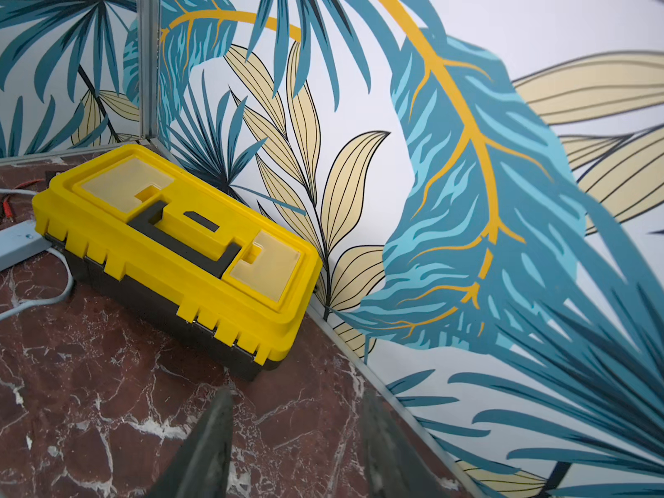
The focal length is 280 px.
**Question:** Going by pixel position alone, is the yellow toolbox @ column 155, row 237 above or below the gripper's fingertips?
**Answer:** Above.

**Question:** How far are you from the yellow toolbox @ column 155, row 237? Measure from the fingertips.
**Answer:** ~12.0 inches.

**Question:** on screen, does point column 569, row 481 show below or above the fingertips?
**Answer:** Below.

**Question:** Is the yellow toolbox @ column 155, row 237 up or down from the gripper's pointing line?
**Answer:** Down.

